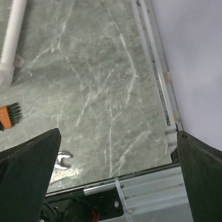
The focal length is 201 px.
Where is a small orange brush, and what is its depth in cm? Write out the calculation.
Pixel: (4, 116)
Edges: (1, 107), (10, 127)
Apparent size = √((10 - 1)² + (127 - 107)²) = 22 px
Physical size ≈ 5.0 cm
Distance from the camera = focal length · physical size / apparent size = 201 · 5.0 / 22 = 45.7 cm
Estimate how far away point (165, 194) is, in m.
0.468
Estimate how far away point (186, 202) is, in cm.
46.7
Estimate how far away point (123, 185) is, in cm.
47.1
